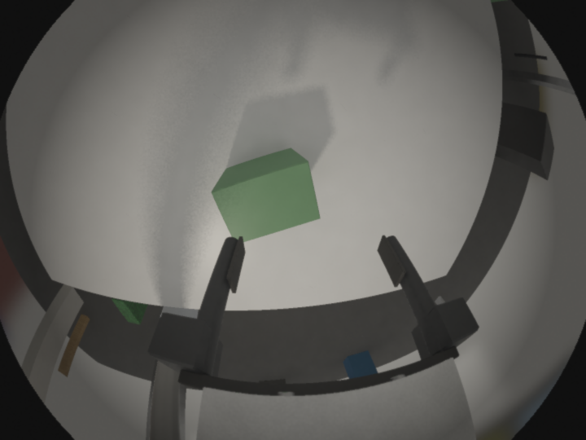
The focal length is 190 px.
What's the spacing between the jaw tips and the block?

6.5 cm

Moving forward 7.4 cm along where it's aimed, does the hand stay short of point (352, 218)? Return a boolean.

True

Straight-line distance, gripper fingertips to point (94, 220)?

36.6 cm

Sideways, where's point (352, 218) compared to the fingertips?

Right: 8.3 cm

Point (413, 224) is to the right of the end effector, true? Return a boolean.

True

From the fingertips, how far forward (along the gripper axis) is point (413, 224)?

17.5 cm

